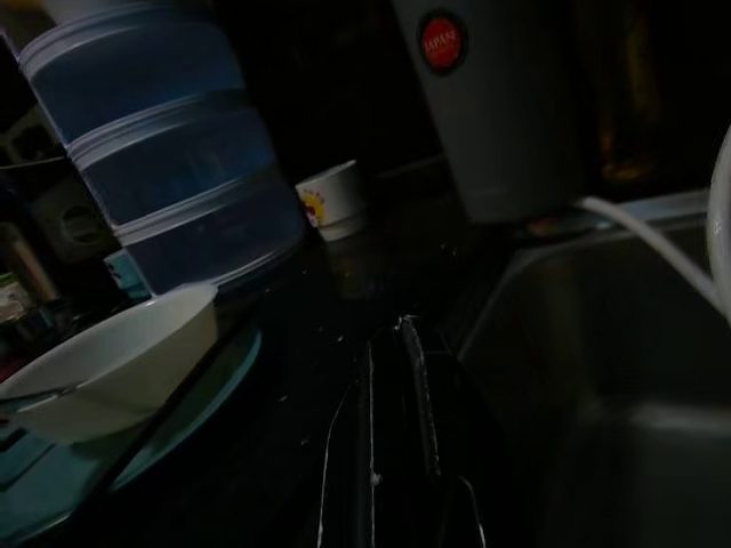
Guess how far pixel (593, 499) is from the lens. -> The depth is 36.6 cm.
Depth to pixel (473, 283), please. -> The depth is 35.1 cm.
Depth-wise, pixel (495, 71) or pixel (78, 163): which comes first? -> Pixel (495, 71) is closest.
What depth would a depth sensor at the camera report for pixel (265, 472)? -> The depth is 21.1 cm.
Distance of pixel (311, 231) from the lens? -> 65.9 cm.
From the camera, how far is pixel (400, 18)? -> It's roughly 38.4 cm from the lens.
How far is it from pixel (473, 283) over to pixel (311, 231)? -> Roughly 35.3 cm in a straight line.
